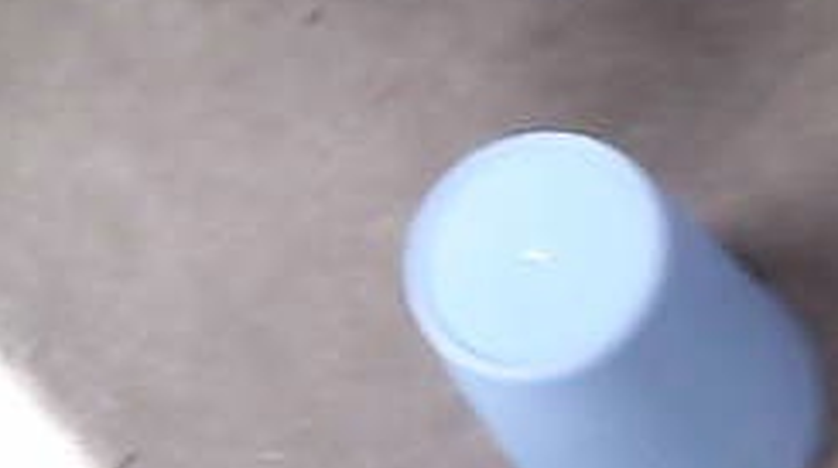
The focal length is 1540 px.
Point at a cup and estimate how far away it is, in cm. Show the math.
Position in the image: (644, 384)
Opposite edges: (503, 452), (713, 242)
Apparent size = sqrt((713 - 503)^2 + (452 - 242)^2) = 297 px
Actual size: about 6.6 cm
Distance = focal length * actual size / apparent size = 1540 * 6.6 / 297 = 34.2 cm
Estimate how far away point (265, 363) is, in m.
0.459
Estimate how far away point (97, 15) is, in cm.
54.2
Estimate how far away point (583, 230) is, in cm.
31.6
